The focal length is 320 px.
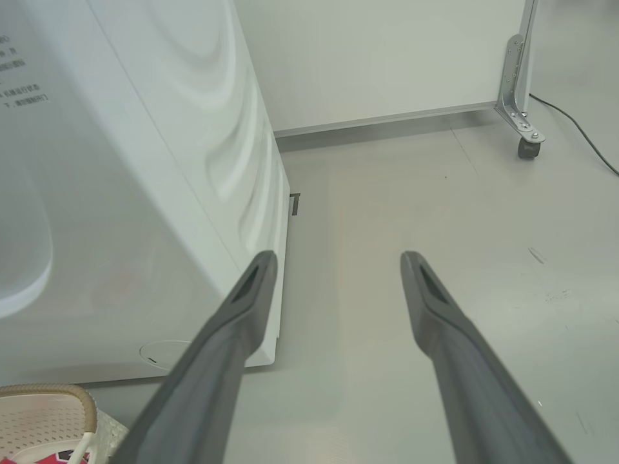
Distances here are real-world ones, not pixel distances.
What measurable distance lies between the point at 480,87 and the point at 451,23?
0.573 feet

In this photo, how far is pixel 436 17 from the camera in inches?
27.22

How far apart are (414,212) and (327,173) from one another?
10.50 inches

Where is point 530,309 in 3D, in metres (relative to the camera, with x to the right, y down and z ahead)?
(0.353, 0.123, 0.477)

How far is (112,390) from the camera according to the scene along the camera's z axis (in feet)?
1.649

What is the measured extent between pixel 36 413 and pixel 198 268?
0.334 meters

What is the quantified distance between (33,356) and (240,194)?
350mm

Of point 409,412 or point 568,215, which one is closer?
point 409,412

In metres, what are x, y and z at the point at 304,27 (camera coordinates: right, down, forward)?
(-0.013, -0.443, 0.709)

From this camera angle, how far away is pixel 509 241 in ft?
1.892

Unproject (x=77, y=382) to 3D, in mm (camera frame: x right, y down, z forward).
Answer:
(-361, 234, 478)

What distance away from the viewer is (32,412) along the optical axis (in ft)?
1.277

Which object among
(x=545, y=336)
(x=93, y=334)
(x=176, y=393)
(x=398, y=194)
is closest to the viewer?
(x=176, y=393)

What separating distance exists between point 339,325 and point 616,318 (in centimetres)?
43.0

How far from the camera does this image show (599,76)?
975 millimetres

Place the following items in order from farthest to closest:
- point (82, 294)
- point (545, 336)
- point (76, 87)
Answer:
point (545, 336)
point (82, 294)
point (76, 87)

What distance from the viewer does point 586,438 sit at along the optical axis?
34.4 centimetres

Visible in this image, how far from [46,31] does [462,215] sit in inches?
26.04

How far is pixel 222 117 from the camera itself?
410mm

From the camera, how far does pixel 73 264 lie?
0.287 meters

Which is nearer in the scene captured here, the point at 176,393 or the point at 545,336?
the point at 176,393

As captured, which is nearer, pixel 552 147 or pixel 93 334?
pixel 93 334

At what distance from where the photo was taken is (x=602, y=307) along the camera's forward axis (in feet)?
1.494
